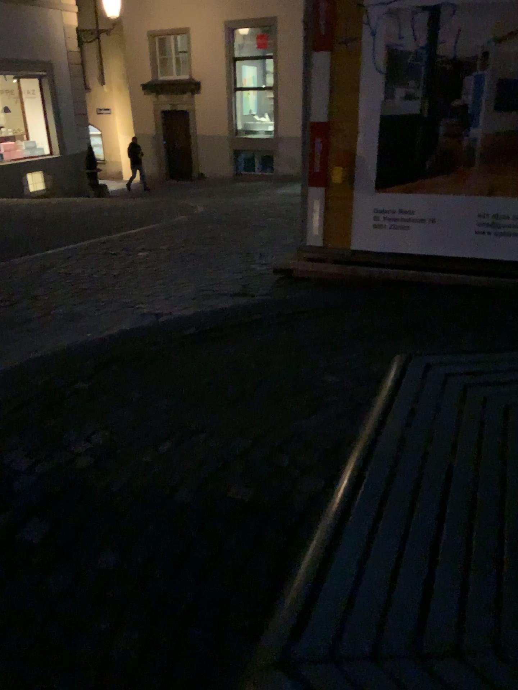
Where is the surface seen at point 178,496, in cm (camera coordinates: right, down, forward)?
(-29, 57, 205)

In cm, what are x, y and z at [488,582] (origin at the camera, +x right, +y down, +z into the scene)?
(48, 51, 119)

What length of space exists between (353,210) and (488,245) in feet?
3.58

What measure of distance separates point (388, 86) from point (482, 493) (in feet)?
12.1

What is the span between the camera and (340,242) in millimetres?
4895

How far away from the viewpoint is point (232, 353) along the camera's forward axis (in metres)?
3.33

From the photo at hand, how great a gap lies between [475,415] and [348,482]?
57 cm

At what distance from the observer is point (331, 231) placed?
4957mm

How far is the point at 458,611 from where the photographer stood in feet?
3.62

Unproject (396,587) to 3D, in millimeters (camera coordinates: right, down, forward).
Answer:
(293, 528, 1194)

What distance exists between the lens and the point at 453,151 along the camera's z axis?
428 cm

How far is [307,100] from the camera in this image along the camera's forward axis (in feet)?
14.9

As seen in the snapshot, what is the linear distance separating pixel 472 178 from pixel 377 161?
73 cm

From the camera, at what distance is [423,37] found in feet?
13.4

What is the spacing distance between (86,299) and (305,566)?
393cm

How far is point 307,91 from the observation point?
4.52 meters

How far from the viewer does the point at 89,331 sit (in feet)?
13.2
